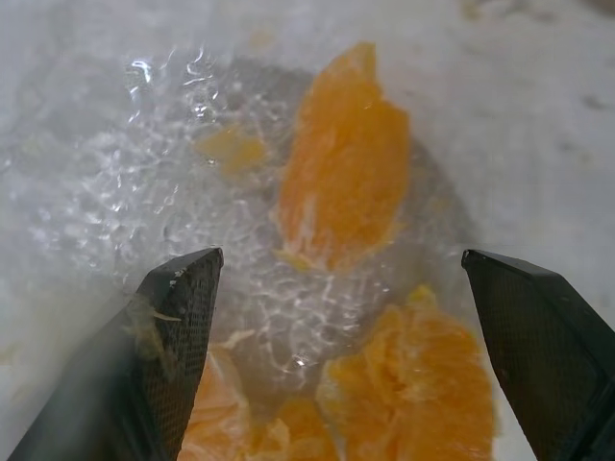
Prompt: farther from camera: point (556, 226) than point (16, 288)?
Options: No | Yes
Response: No

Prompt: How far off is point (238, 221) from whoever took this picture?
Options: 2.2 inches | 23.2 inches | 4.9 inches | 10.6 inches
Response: 4.9 inches

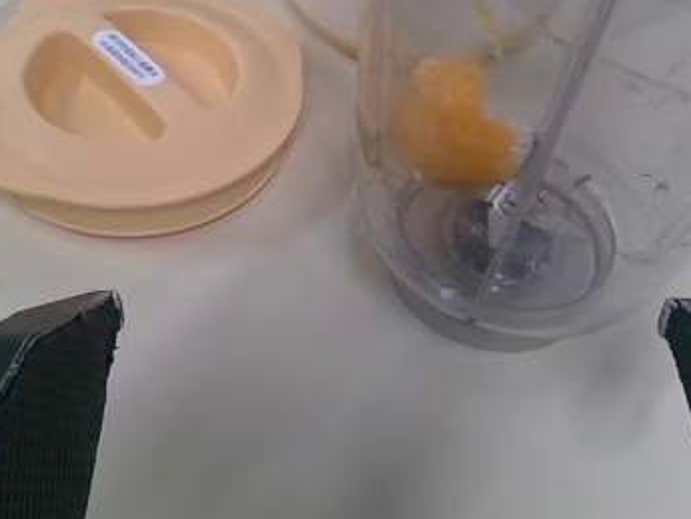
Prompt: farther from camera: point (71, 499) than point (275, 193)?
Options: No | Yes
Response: No

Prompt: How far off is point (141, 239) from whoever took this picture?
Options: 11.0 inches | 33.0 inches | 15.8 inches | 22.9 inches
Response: 11.0 inches

